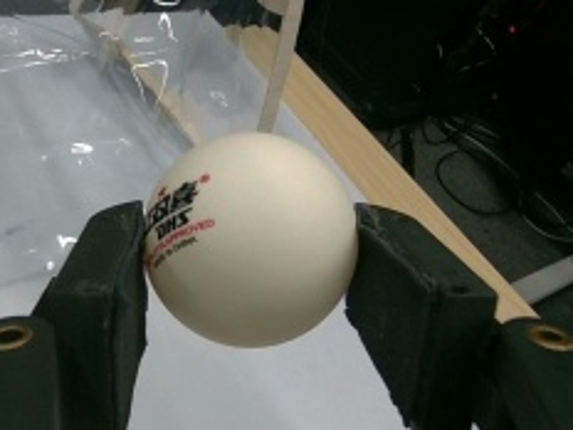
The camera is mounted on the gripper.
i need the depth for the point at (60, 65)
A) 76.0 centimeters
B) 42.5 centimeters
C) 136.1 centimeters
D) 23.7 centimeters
B)
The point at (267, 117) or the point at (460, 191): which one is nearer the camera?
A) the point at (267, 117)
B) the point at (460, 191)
A)
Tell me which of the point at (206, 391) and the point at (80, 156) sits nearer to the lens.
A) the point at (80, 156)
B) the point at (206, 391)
B)
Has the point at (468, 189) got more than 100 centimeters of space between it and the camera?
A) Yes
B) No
A)
